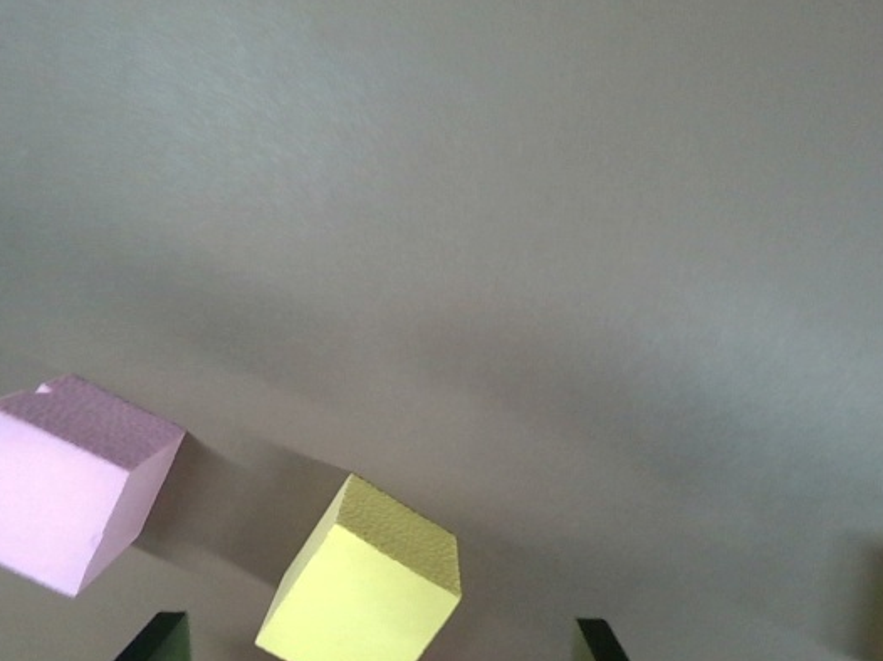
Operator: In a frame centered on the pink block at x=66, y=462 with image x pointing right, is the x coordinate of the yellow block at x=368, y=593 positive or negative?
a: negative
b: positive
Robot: b
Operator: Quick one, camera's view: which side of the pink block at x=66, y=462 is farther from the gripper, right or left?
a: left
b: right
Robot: a
